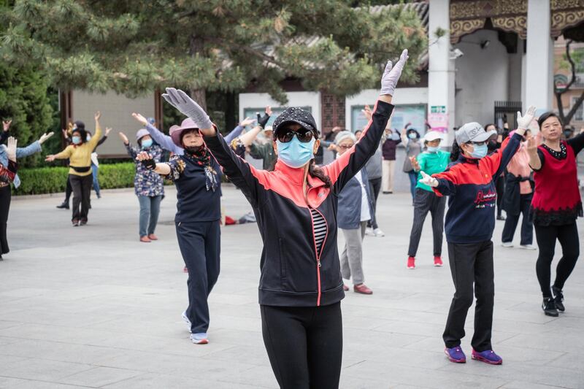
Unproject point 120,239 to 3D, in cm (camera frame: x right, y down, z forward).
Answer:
(-282, 75, 1416)

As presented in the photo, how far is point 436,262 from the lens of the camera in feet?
36.1

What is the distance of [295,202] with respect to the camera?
3.99 metres

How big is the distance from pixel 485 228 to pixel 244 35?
9781mm

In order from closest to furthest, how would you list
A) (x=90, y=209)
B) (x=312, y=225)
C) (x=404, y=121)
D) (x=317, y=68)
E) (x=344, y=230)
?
(x=312, y=225), (x=344, y=230), (x=317, y=68), (x=90, y=209), (x=404, y=121)

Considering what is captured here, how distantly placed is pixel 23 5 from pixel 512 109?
16411 mm

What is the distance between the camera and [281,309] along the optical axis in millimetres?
3932

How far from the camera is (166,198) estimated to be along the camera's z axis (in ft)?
76.7

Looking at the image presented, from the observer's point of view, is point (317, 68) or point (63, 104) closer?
point (317, 68)

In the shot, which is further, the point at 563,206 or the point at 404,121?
the point at 404,121

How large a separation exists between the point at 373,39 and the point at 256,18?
7.71ft

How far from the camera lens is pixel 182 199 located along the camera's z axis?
23.4ft

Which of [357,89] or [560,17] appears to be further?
[560,17]

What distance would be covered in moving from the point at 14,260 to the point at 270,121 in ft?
42.5

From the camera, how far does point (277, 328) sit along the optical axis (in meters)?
3.91

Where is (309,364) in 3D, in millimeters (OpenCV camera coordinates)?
(83, 787, 3973)

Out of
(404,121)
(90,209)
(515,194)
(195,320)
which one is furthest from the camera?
(404,121)

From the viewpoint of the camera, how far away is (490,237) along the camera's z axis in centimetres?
629

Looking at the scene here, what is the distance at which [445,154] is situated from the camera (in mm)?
11023

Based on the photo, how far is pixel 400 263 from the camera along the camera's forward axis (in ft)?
36.8

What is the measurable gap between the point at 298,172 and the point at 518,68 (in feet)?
86.3

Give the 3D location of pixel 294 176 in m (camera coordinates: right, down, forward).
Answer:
(0.01, -0.08, 4.08)

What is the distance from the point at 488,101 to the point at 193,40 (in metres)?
13.6
